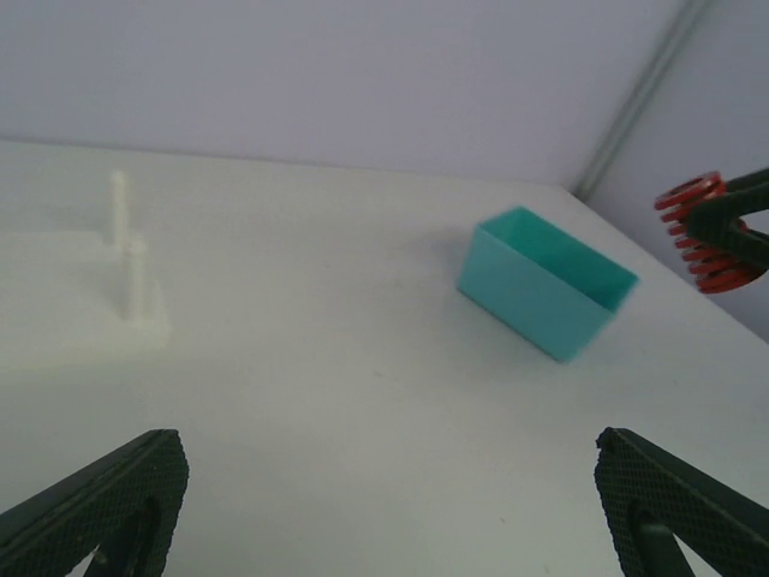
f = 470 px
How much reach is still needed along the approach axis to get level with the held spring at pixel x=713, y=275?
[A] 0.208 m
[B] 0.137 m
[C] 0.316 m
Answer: B
